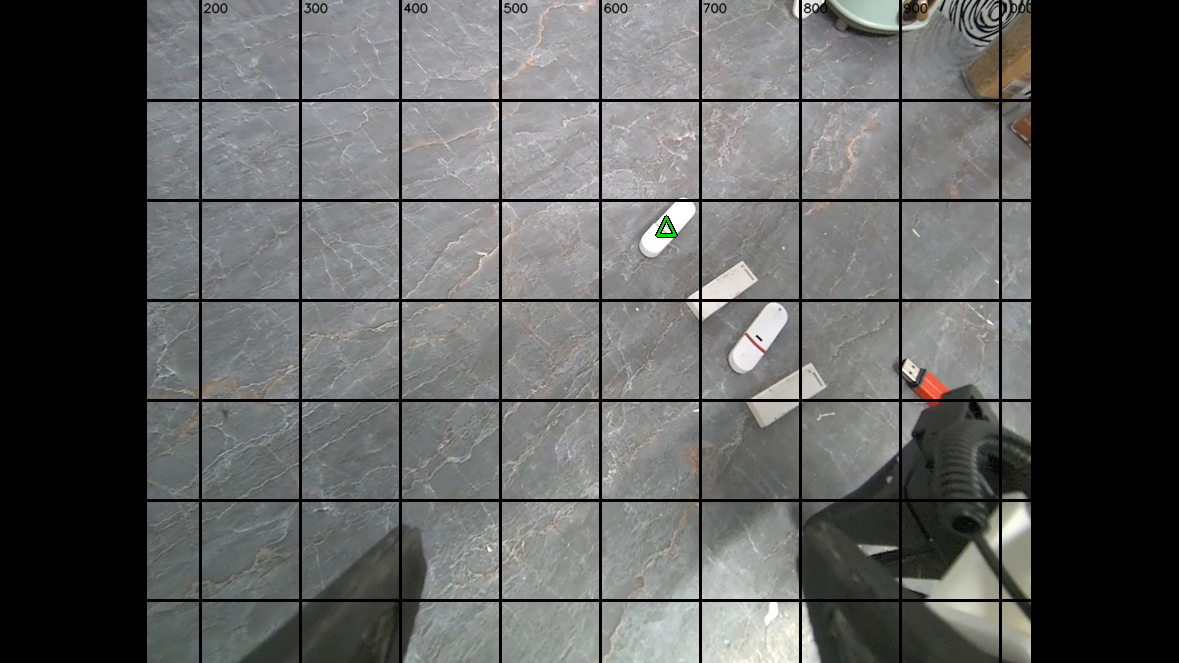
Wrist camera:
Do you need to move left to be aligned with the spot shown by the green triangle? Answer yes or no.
No
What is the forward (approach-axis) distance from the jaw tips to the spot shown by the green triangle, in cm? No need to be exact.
23
